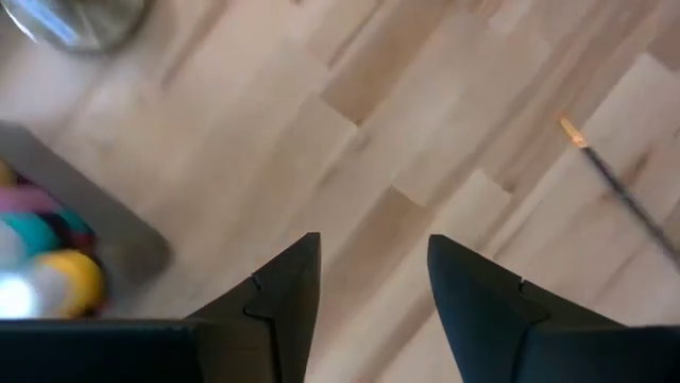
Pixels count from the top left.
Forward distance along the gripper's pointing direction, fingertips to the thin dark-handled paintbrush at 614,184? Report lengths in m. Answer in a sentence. Looking down the gripper's axis, the fingertips are behind the thin dark-handled paintbrush at 614,184 by 0.152 m.
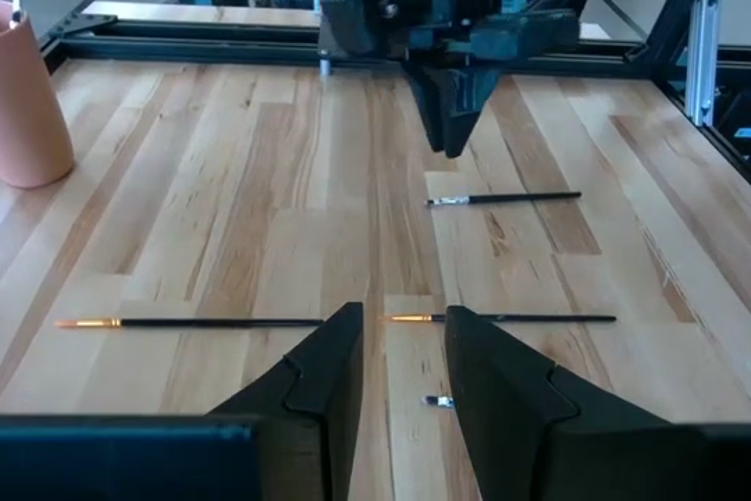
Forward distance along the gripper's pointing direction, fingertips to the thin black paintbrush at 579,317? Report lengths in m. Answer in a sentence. Looking down the gripper's axis, the fingertips are behind the thin black paintbrush at 579,317 by 0.183 m.
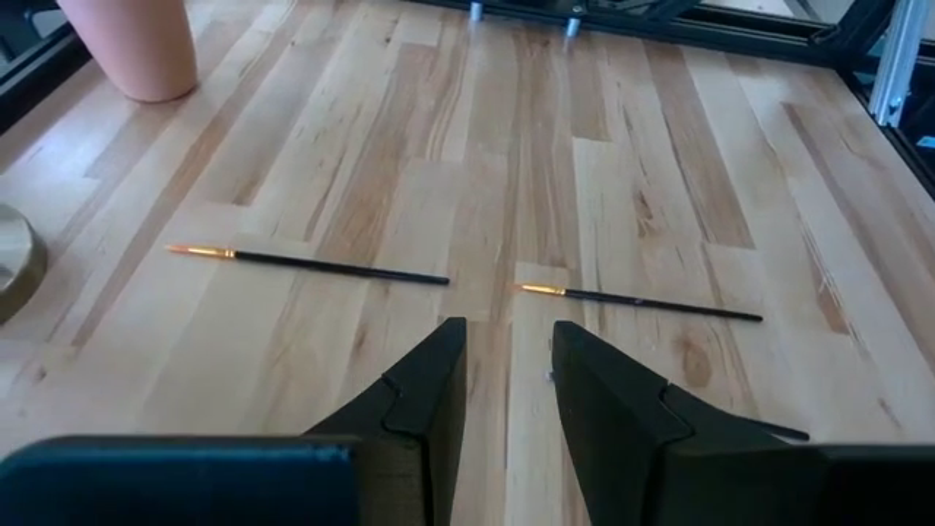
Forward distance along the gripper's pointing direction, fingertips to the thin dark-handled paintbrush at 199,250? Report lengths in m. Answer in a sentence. Looking down the gripper's axis, the fingertips are behind the thin dark-handled paintbrush at 199,250 by 0.175 m.
